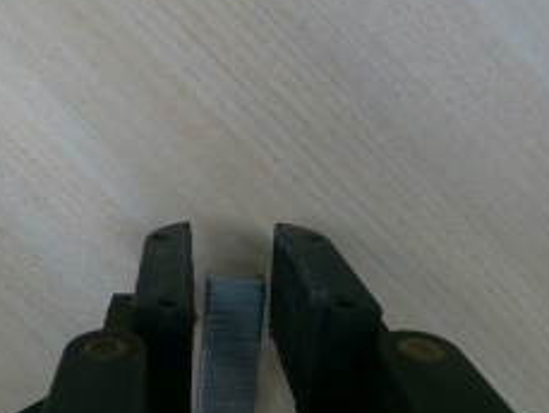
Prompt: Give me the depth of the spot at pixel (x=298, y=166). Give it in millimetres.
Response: 117 millimetres

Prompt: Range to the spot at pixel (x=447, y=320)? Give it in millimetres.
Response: 126 millimetres

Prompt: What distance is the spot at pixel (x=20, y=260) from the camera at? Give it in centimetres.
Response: 11.1 centimetres

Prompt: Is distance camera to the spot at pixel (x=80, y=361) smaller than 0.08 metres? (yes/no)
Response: yes

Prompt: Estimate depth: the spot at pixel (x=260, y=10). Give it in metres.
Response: 0.112 metres

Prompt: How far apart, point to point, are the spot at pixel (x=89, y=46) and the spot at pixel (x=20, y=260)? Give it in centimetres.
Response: 5.0 centimetres

